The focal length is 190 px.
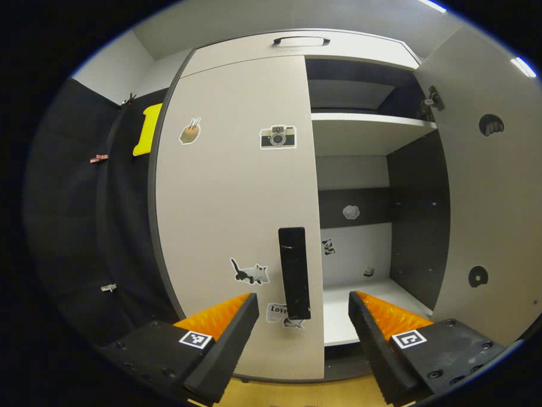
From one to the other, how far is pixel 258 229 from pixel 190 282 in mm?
159

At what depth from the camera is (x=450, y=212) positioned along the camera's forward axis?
0.710 ft

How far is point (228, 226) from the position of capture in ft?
0.84

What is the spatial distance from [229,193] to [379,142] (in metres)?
0.36

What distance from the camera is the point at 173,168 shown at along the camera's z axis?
0.877 ft

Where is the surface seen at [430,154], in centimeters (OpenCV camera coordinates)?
(30.9, -11.5, 26.5)

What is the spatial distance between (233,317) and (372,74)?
510mm

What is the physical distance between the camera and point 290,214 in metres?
0.24

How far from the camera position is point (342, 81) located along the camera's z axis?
337 millimetres

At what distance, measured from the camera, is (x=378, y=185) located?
0.51m

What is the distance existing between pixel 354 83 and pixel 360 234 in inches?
19.14

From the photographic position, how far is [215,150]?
0.26 meters

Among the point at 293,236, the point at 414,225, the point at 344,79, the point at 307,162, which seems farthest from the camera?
the point at 414,225

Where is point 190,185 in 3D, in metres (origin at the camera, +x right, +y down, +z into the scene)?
(-0.120, -0.031, 0.263)

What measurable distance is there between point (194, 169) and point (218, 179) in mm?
45

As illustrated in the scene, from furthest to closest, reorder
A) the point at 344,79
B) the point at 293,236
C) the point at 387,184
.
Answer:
1. the point at 387,184
2. the point at 344,79
3. the point at 293,236

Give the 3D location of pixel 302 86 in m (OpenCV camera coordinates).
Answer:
(0.040, -0.213, 0.246)

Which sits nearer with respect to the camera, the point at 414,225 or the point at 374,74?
the point at 374,74

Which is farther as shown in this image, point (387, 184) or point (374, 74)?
point (387, 184)

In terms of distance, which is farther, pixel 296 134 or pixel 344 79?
pixel 344 79

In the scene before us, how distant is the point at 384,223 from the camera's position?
1.652 ft

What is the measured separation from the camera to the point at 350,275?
0.53 m

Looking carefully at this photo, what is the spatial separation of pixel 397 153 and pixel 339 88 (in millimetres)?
252
